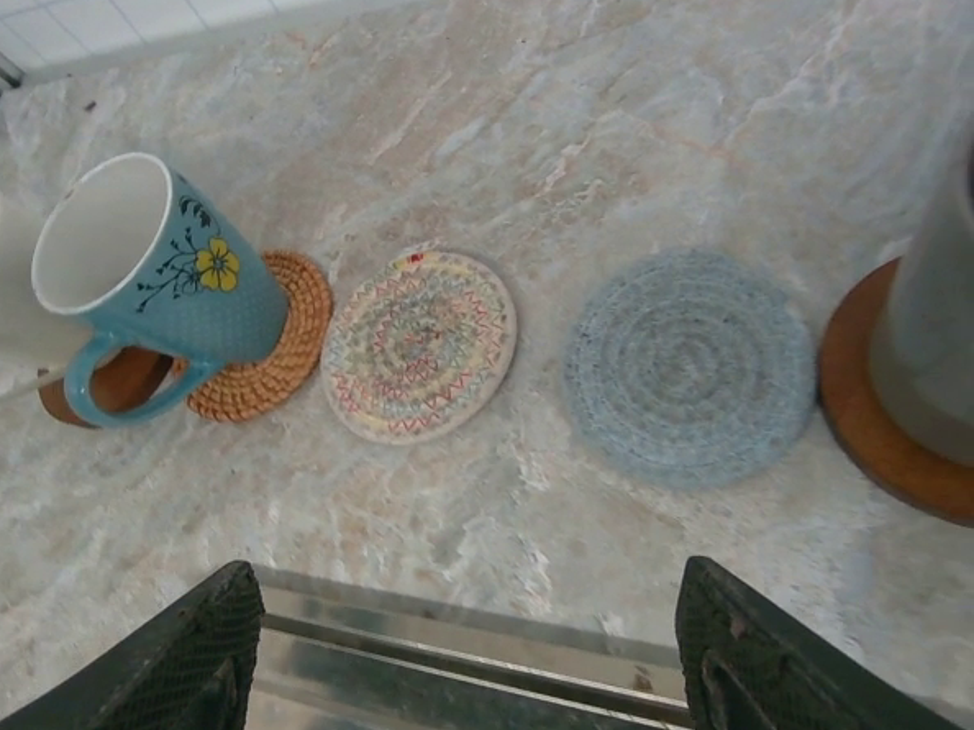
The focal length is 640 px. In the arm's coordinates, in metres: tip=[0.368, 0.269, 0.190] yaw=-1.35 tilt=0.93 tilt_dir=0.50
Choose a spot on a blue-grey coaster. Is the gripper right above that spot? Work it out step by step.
Blue-grey coaster: pixel (691, 351)
Spot straight below the gripper: (633, 629)
Offset right in the image: about 0.037 m
Offset up in the image: about 0.109 m
Image right, in the arm's axes = (cos(yaw), sin(yaw)) = (cos(-1.35), sin(-1.35)) = (0.219, -0.976)
Image up, in the arm's axes = (-sin(yaw), cos(yaw)) = (0.976, 0.219)
Move = offset right * image right + offset up * image up = 0.037 * (0.219, -0.976) + 0.109 * (0.976, 0.219) = (0.114, -0.012) m
Target = tip + move = (0.368, 0.269) + (0.114, -0.012) = (0.482, 0.257) m
Length of the move = sqrt(0.114^2 + (-0.012)^2) = 0.115 m
Lined up (within 0.02 m)? 0.115 >= 0.02, so no
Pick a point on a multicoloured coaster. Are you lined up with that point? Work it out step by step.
Multicoloured coaster: pixel (418, 351)
Spot straight below the gripper: (633, 629)
Offset right in the image: about -0.090 m
Offset up in the image: about 0.130 m
Image right, in the arm's axes = (cos(yaw), sin(yaw)) = (cos(-1.35), sin(-1.35)) = (0.219, -0.976)
Image up, in the arm's axes = (-sin(yaw), cos(yaw)) = (0.976, 0.219)
Move = offset right * image right + offset up * image up = -0.090 * (0.219, -0.976) + 0.130 * (0.976, 0.219) = (0.107, 0.116) m
Target = tip + move = (0.368, 0.269) + (0.107, 0.116) = (0.475, 0.385) m
Length of the move = sqrt(0.107^2 + 0.116^2) = 0.158 m
Lined up (within 0.02 m)? 0.158 >= 0.02, so no
